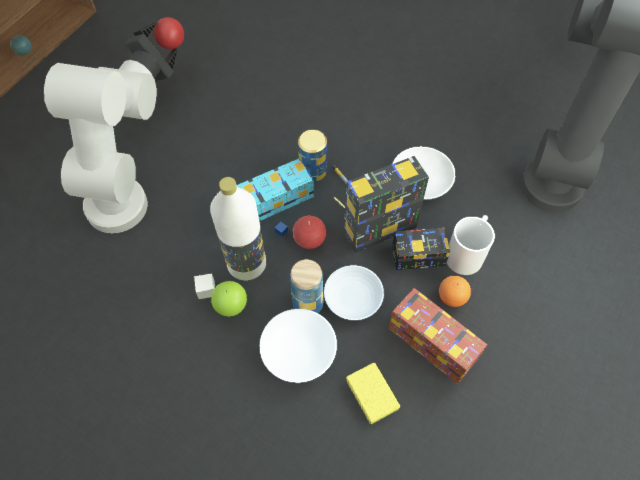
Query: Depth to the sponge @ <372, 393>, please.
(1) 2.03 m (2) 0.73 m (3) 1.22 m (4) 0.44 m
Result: 3
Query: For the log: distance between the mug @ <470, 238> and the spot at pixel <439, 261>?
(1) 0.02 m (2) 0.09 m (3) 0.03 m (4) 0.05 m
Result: 2
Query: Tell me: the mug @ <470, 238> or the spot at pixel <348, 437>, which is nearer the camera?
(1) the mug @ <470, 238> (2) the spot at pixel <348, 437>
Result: 2
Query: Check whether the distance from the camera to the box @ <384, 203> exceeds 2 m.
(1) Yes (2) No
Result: 2
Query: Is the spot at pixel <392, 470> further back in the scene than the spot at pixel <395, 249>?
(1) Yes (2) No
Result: 2
